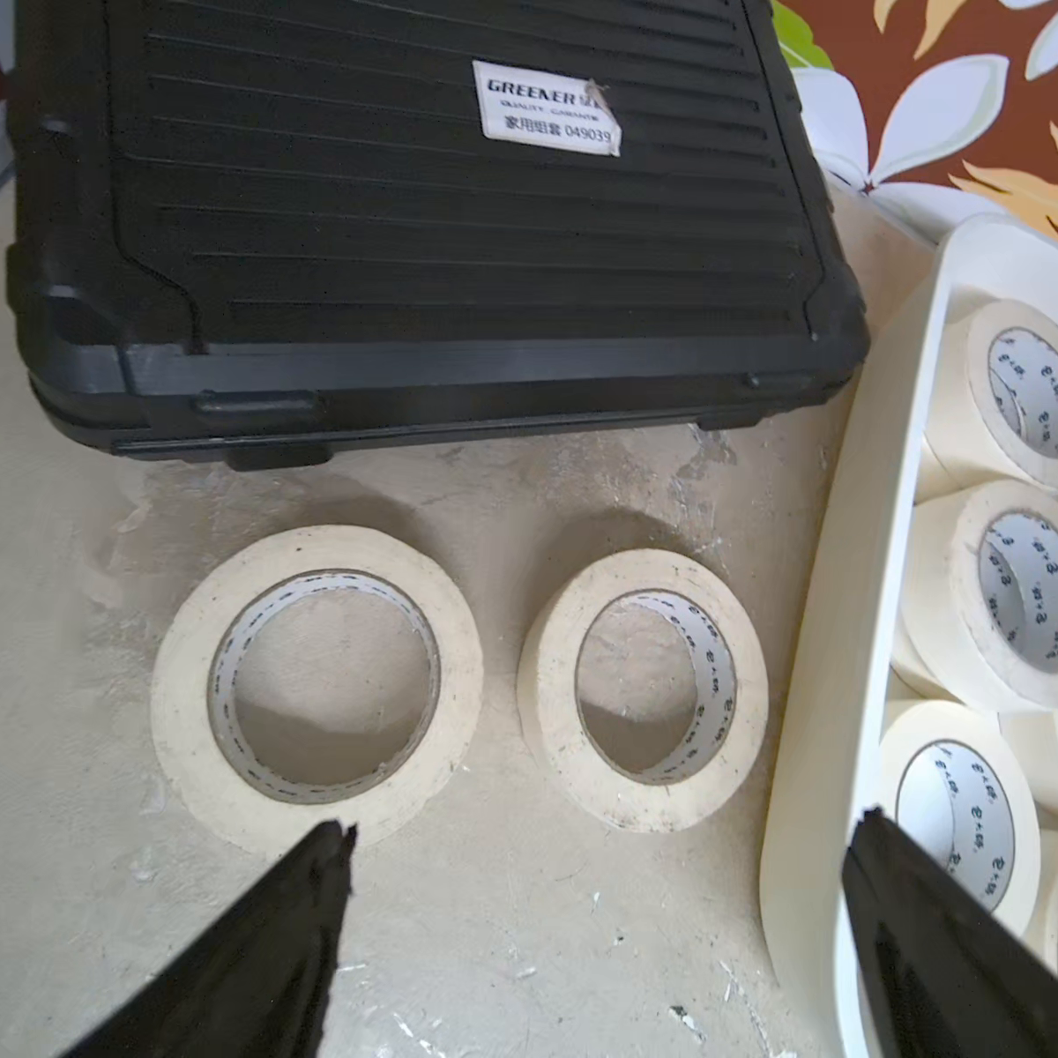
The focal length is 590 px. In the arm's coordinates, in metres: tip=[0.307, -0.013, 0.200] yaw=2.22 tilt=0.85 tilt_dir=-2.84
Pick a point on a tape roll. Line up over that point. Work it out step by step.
Tape roll: at (262, 809)
Where the gripper would land: (459, 774)
Error right in the picture ≈ -0.071 m
Error up in the picture ≈ -0.006 m
Picture right, in the arm's axes = (cos(yaw), sin(yaw)) = (cos(2.22), sin(2.22)) = (-0.605, 0.797)
Picture up, in the arm's axes = (-sin(yaw), cos(yaw)) = (-0.797, -0.605)
Move = error right × picture right + error up × picture up = -0.071 × (-0.605, 0.797) + (-0.006) × (-0.797, -0.605) = (0.048, -0.053) m
New position = tip + move = (0.307, -0.013) + (0.048, -0.053) = (0.355, -0.066) m
Distance to move = √(0.048² + (-0.053)²) = 0.072 m
Already lined up (within 0.02 m)? 0.072 ≥ 0.02, so no
